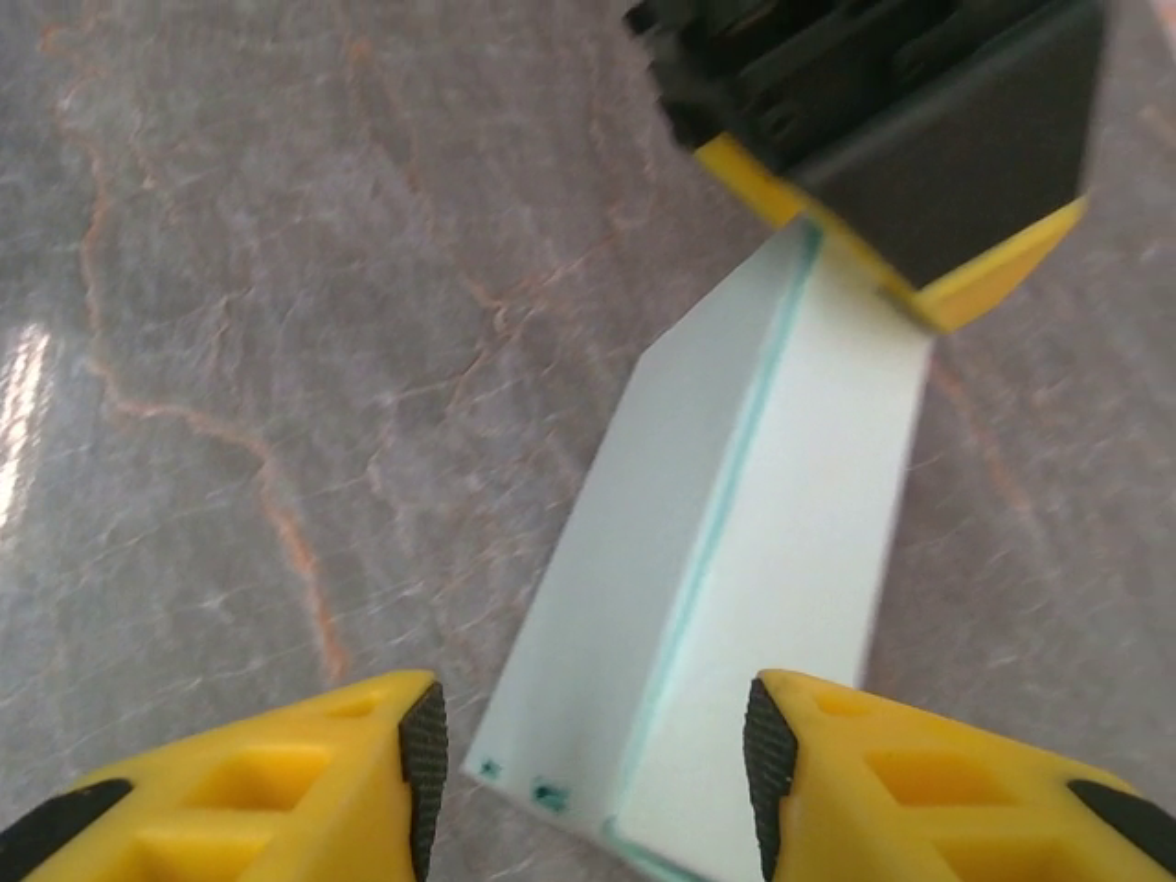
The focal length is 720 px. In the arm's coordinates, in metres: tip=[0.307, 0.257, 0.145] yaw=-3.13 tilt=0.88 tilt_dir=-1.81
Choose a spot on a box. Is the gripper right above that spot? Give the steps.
Box: at (734, 552)
Going straight down, the gripper lands at: (464, 718)
Gap right in the picture: about 0.036 m
Gap up in the picture: about 0.030 m
Picture right, in the arm's axes = (cos(yaw), sin(yaw)) = (cos(-3.13), sin(-3.13)) = (-1.000, -0.012)
Picture up, in the arm's axes = (-sin(yaw), cos(yaw)) = (0.012, -1.000)
Move = gap right * picture right + gap up * picture up = 0.036 * (-1.000, -0.012) + 0.030 * (0.012, -1.000) = (-0.036, -0.030) m
New position = tip + move = (0.307, 0.257) + (-0.036, -0.030) = (0.271, 0.227) m
Distance to move = sqrt((-0.036)^2 + (-0.030)^2) = 0.047 m
Lined up (within 0.02 m)? 0.047 >= 0.02, so no
